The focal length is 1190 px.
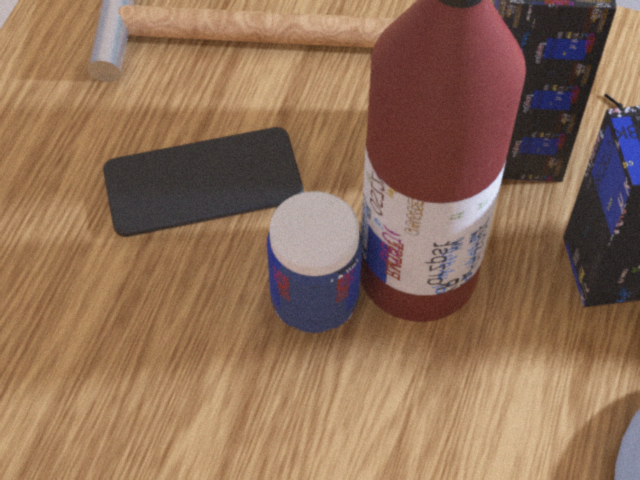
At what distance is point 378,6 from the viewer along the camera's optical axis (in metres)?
1.01

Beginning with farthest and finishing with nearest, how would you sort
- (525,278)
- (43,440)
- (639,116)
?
(525,278)
(43,440)
(639,116)

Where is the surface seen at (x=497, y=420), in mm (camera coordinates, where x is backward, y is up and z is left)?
(-813, -123, -121)

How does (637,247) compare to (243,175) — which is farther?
(243,175)

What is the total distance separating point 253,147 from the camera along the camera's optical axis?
922 mm

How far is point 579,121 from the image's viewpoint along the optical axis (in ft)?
2.79

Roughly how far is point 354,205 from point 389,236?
13.7cm

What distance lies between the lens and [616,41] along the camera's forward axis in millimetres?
990

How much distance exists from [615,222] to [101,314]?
36.5cm

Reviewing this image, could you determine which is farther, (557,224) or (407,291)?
(557,224)

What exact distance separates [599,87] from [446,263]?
0.883 ft

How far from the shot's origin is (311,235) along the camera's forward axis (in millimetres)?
778

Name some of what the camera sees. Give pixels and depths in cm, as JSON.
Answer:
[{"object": "hammer", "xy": [219, 27], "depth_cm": 96.9}, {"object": "jar", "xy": [314, 261], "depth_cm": 76.7}]

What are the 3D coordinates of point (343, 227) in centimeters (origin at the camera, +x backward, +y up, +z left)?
(-78.1, 0.8, -1.5)

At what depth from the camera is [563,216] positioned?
2.951 feet

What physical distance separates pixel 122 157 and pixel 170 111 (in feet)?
0.20

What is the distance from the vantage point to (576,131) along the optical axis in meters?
0.86

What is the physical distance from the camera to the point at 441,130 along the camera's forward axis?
65.8cm
